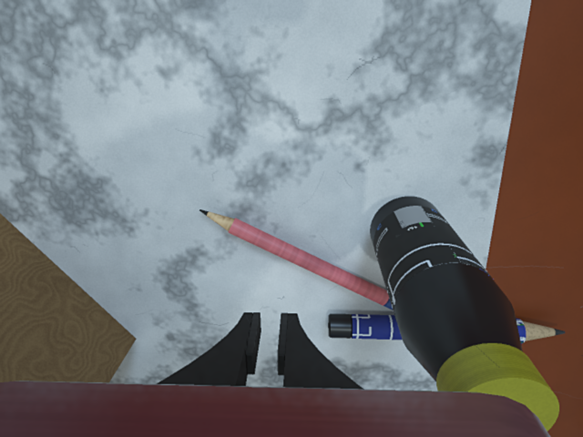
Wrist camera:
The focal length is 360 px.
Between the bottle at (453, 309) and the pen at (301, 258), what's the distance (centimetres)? 10.7 centimetres
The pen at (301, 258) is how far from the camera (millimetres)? 219 millimetres
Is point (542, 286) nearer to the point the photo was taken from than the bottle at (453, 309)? No
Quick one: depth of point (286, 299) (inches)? 9.6 inches
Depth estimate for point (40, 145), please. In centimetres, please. 20.8 centimetres
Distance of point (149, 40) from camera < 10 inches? Yes
